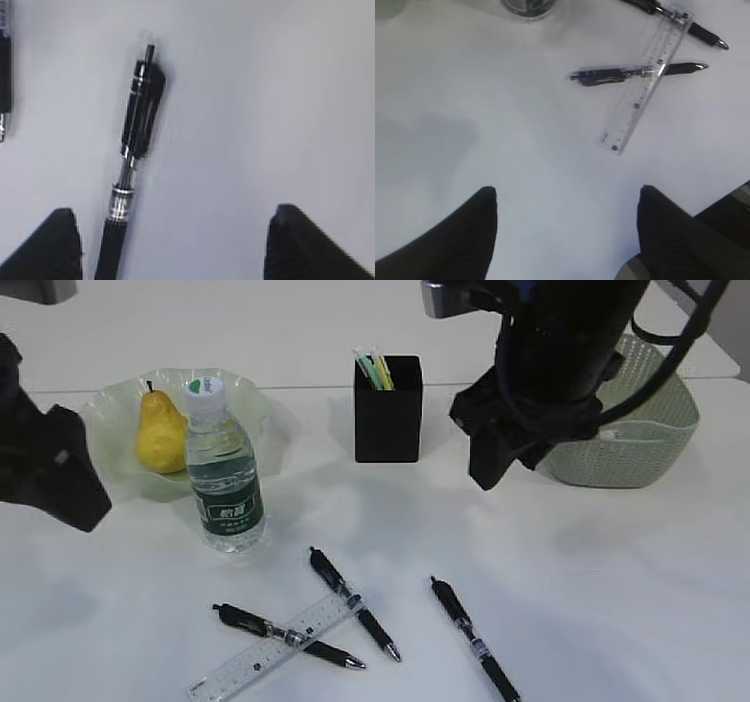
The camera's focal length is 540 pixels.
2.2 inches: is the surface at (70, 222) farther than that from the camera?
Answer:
yes
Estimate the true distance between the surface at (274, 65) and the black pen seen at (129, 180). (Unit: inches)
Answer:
3.6
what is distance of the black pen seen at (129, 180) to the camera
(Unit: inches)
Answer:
10.8
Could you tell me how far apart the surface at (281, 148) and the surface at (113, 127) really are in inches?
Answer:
3.4
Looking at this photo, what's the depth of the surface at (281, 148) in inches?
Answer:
10.7
